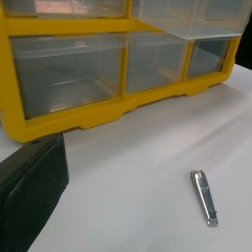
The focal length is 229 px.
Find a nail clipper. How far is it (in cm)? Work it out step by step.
Location: (204, 196)
Edge pixels: (196, 170), (214, 226)
Size in the image = √((214 − 196)² + (226 − 170)²) = 59 px
Real size ≈ 5.6 cm
Depth = focal length × real size ÷ size in the image = 229 × 5.6 ÷ 59 = 21.7 cm
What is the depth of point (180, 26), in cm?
21.3
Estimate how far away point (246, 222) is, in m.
0.203
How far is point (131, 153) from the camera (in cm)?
25.3
